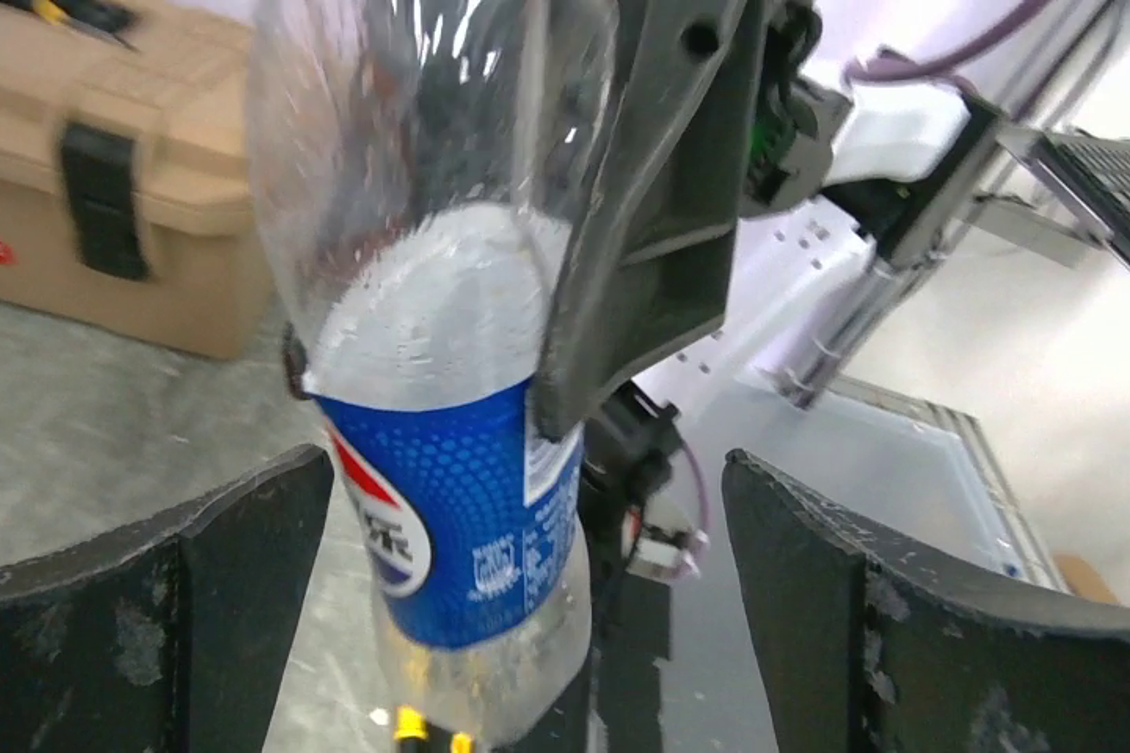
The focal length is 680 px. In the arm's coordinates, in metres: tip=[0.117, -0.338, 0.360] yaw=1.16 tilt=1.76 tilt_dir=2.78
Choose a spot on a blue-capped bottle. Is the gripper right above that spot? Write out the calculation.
Blue-capped bottle: at (430, 101)
Going straight down, the gripper lands at: (524, 460)
Gap right in the picture ≈ -0.033 m
Gap up in the picture ≈ -0.005 m, after correcting for the viewing angle (in raw pixels, the point is above the landing spot)
Picture right, in the arm's axes = (cos(yaw), sin(yaw)) = (cos(1.16), sin(1.16)) = (0.399, 0.917)
Picture up, in the arm's axes = (-sin(yaw), cos(yaw)) = (-0.917, 0.399)
Move = gap right × picture right + gap up × picture up = -0.033 × (0.399, 0.917) + (-0.005) × (-0.917, 0.399) = (-0.009, -0.032) m
Goal = tip + move = (0.117, -0.338) + (-0.009, -0.032) = (0.108, -0.370) m
Length of the move = √((-0.009)² + (-0.032)²) = 0.033 m
Lined up (within 0.02 m)? 0.033 ≥ 0.02, so no
